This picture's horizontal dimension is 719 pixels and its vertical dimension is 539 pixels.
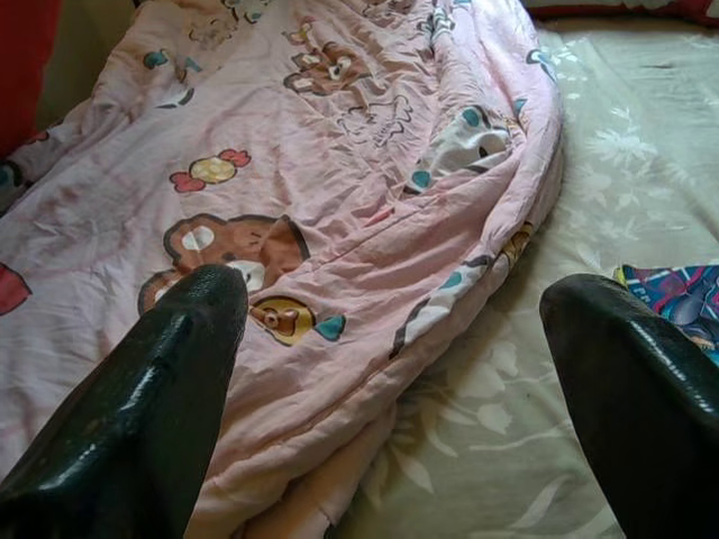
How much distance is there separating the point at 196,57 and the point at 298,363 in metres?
0.826

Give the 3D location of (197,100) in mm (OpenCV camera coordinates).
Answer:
(-283, -297, 776)

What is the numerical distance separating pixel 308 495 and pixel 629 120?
0.748 metres

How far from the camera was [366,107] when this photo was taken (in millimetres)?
781

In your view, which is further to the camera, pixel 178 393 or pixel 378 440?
pixel 378 440

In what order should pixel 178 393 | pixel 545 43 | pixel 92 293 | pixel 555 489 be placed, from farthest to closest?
pixel 545 43 > pixel 92 293 > pixel 555 489 > pixel 178 393

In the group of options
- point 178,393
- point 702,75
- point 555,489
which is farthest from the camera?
point 702,75

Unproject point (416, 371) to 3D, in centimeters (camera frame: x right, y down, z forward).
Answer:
(4.9, 8.8, 39.4)

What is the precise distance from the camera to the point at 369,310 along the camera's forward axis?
442mm

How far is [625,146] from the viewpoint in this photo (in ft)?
2.231

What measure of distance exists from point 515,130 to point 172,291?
655 mm

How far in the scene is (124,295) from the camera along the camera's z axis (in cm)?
52.0

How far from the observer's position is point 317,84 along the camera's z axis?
0.852m

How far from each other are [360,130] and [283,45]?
0.395 meters

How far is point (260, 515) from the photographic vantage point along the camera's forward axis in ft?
1.099

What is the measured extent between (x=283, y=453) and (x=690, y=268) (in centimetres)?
49.0

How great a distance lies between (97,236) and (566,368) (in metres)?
0.618

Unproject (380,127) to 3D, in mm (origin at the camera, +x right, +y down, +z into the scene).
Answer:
(33, -236, 735)

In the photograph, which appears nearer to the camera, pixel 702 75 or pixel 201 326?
pixel 201 326

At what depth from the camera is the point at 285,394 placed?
359 mm

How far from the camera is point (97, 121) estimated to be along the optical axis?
0.740m

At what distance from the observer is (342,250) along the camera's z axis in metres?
0.506

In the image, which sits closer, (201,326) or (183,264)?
(201,326)
